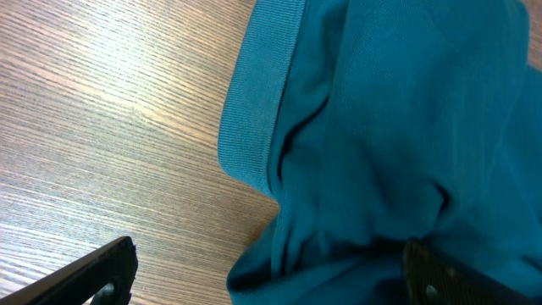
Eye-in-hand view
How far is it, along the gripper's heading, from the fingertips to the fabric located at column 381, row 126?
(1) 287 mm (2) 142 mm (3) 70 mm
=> 3
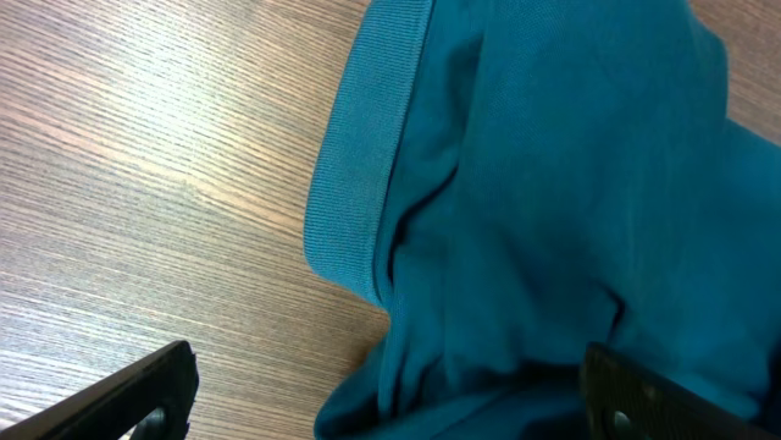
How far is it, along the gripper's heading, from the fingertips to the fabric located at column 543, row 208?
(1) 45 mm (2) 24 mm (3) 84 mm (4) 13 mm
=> 3
